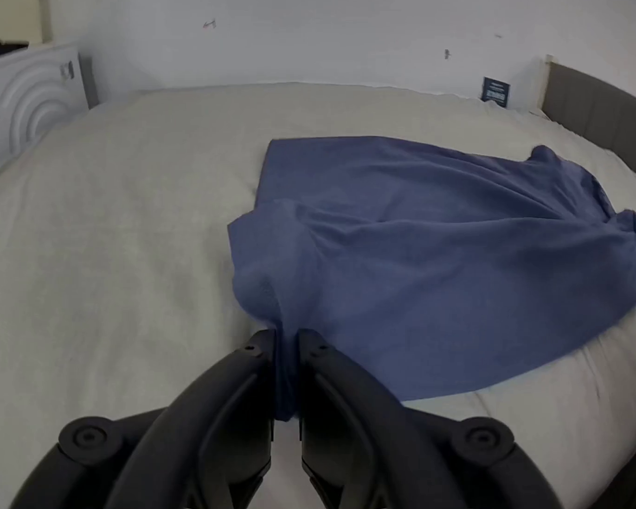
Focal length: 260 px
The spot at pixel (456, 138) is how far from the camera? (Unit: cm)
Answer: It's 42.9 centimetres away.
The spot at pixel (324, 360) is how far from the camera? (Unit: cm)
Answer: It's 8.6 centimetres away.
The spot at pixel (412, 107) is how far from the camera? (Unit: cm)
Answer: It's 57.5 centimetres away.
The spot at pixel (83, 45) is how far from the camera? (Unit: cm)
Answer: It's 59.7 centimetres away.
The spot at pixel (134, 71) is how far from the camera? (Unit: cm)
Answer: It's 76.3 centimetres away.
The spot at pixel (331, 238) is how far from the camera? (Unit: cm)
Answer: It's 20.9 centimetres away.
